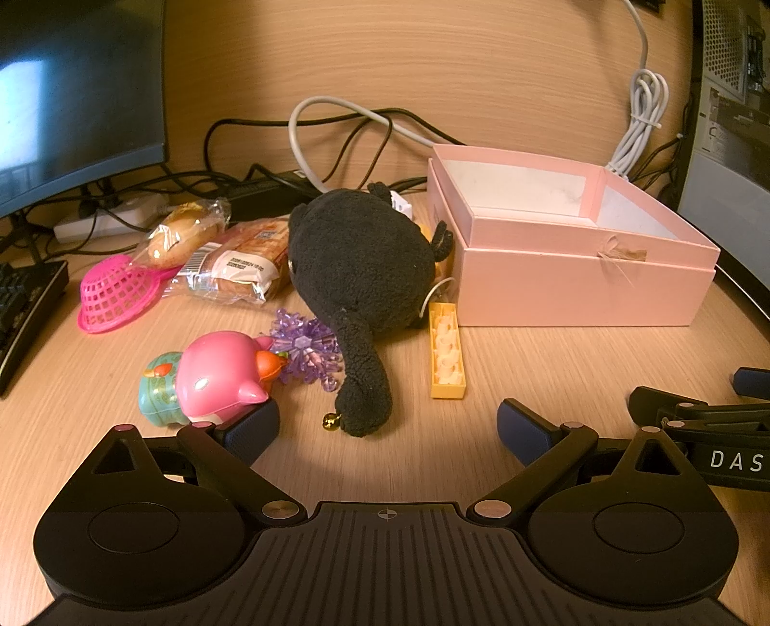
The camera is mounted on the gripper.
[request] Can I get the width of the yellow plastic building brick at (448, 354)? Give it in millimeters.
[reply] Around 16 millimeters, I'd say.
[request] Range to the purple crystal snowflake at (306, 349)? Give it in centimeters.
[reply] Approximately 18.4 centimeters.
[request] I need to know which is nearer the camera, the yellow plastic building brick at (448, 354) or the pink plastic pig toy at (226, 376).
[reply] The pink plastic pig toy, I think.
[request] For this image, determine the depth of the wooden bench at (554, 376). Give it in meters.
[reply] About 0.180 meters from the camera.
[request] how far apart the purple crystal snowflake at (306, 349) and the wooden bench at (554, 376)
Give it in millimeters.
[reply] About 133 millimeters apart.
